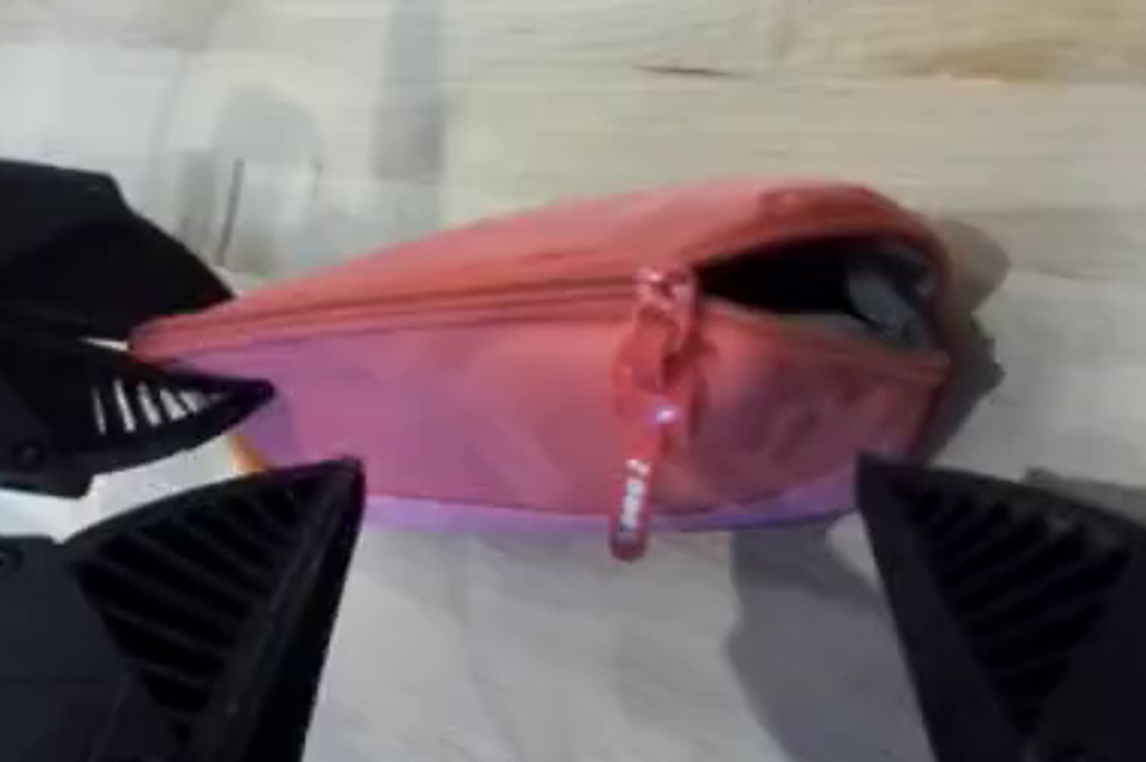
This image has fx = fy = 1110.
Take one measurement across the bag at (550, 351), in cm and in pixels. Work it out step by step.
Physical size ~ 7.5 cm
Edges: (521, 215), (588, 522)
Size in the image = sqrt((588 - 521)**2 + (522 - 215)**2) = 314 px
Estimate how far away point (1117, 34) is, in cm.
25.7
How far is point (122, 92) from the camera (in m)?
0.53
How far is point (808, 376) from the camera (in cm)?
22.2
